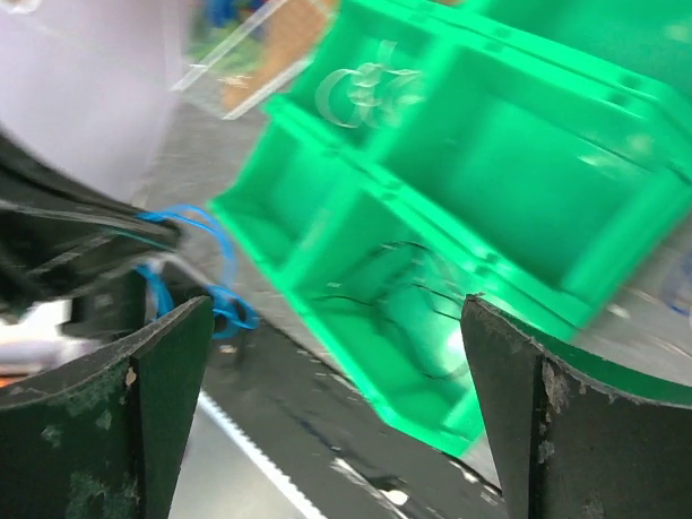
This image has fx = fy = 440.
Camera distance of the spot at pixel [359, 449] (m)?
Roughly 0.385 m
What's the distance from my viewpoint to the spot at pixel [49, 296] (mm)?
Roughly 248 mm
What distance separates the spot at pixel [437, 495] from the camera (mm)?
Roughly 341 mm
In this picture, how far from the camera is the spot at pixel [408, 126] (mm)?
Roughly 325 mm
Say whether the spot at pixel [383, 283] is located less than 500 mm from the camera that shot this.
Yes
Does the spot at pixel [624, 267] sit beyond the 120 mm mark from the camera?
Yes
